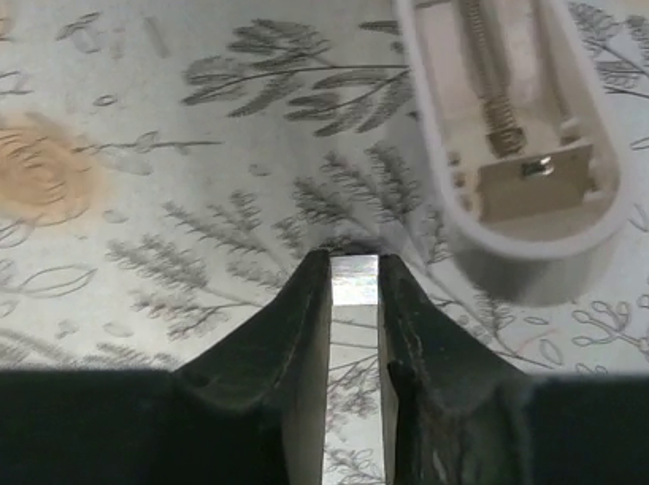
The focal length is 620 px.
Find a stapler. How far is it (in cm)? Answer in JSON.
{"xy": [527, 154], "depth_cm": 7.1}
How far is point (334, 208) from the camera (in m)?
0.147
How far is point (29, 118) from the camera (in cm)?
13.5
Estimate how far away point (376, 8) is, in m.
0.123
